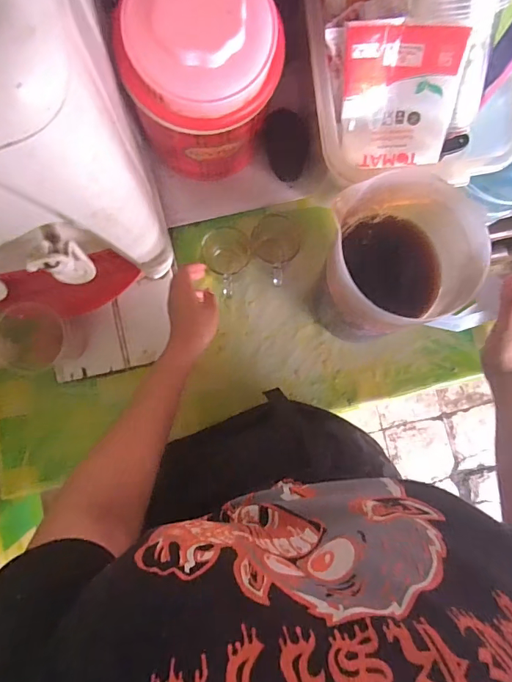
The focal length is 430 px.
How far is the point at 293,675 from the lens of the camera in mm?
167

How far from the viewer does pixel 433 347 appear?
675 mm

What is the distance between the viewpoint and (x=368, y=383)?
0.667 m

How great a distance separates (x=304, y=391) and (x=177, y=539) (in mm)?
439

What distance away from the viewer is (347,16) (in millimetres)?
480

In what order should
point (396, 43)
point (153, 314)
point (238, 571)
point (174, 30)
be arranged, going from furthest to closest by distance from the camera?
1. point (153, 314)
2. point (396, 43)
3. point (174, 30)
4. point (238, 571)

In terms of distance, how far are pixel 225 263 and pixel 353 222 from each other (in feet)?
0.733

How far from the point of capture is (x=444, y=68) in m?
0.470

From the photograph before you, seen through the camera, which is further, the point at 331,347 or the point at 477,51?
the point at 331,347

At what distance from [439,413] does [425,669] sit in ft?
4.392

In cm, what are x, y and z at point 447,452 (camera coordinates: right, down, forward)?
(61.4, 35.9, 138.4)

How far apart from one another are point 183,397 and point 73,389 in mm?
167

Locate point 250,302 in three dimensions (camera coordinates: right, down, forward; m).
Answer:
(-0.009, -0.061, 0.678)

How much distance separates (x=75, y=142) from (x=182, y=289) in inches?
10.84

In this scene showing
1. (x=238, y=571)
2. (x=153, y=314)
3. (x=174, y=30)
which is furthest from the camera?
(x=153, y=314)

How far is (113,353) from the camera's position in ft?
2.168

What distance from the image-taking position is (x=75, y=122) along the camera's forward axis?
0.258 m

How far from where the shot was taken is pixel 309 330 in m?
0.684

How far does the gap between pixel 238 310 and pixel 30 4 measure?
49.2 centimetres

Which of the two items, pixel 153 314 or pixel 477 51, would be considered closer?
pixel 477 51

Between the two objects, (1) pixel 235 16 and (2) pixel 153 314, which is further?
(2) pixel 153 314

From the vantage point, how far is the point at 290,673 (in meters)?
0.168

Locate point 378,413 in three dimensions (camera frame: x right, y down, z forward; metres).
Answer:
(0.392, 0.231, 1.377)
